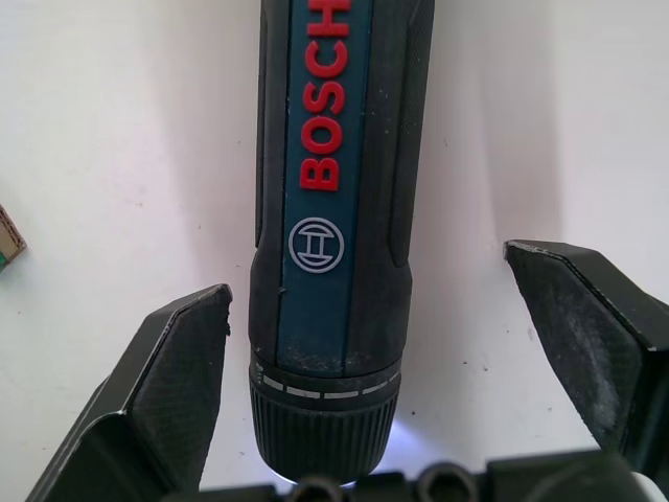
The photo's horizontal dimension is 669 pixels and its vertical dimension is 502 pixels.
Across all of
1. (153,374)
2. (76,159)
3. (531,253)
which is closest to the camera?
(153,374)

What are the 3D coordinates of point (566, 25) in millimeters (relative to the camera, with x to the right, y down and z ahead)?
(51, -49, 88)

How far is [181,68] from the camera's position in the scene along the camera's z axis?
0.342 ft

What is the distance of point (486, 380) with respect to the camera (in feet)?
0.354

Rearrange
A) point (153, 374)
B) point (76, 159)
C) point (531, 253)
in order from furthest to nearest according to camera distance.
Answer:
point (76, 159) > point (531, 253) > point (153, 374)

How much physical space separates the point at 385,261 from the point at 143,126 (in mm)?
79

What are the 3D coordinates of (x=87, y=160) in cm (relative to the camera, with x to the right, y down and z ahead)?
(-7.3, -2.6, 12.0)

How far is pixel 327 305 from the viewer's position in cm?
8.3

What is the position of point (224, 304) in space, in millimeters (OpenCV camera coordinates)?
(-28, 14, 103)

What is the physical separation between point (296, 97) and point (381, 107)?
15 millimetres

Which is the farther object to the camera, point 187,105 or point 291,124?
point 187,105

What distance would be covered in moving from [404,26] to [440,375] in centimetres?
8.6

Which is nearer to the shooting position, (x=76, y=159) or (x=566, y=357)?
(x=566, y=357)

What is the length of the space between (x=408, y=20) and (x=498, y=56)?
0.032 metres

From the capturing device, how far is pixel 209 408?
9.1 cm

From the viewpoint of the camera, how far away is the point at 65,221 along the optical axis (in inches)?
5.01

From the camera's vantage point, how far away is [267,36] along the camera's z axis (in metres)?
0.076

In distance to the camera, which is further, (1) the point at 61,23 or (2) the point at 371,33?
(1) the point at 61,23

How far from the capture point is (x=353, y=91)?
7.2cm

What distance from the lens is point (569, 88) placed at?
9.1cm

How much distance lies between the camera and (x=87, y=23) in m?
0.108

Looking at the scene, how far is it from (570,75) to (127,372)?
0.353 ft
